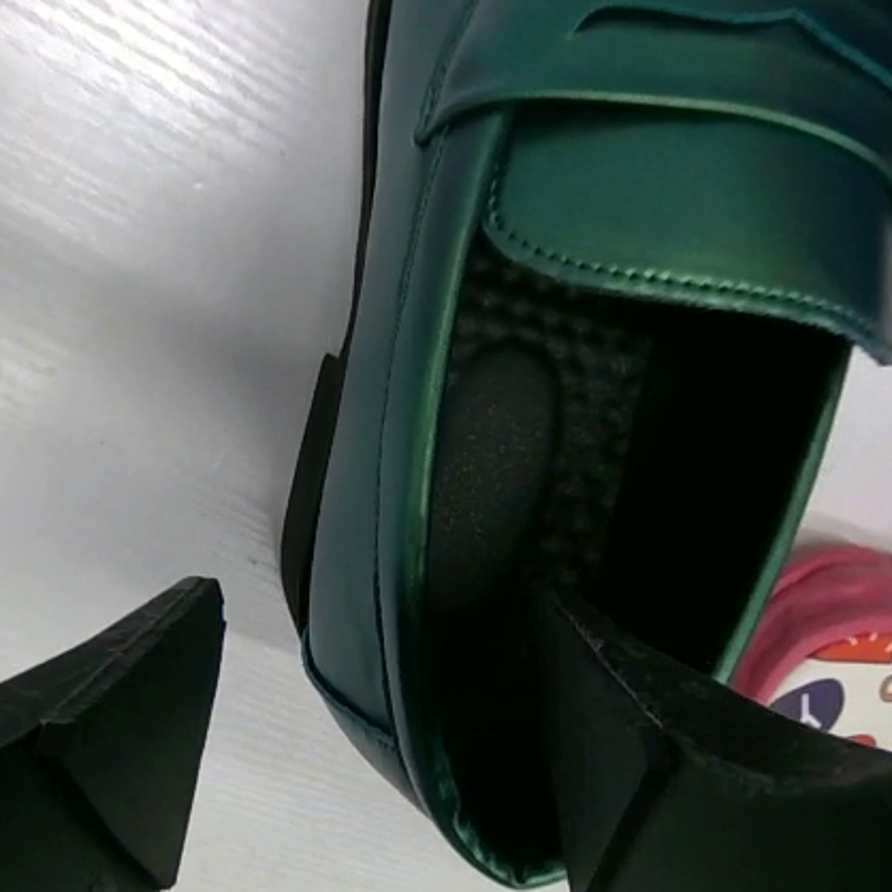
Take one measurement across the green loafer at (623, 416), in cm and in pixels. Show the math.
Real size: about 11.5 cm
Edge pixels: (322, 367), (821, 449)
Size in the image = sqrt((821 - 322)^2 + (449 - 367)^2) = 506 px
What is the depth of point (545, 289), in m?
0.19
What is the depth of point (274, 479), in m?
0.22
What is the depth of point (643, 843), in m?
0.09
